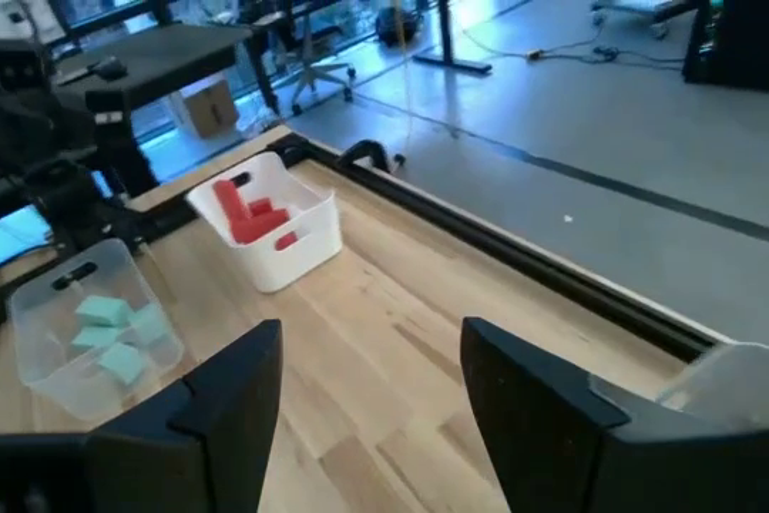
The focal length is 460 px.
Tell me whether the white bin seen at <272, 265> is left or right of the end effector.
left

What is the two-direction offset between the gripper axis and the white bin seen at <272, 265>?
0.081 meters to the left and 0.139 meters down

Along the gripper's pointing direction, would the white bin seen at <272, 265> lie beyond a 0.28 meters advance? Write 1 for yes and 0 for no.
1

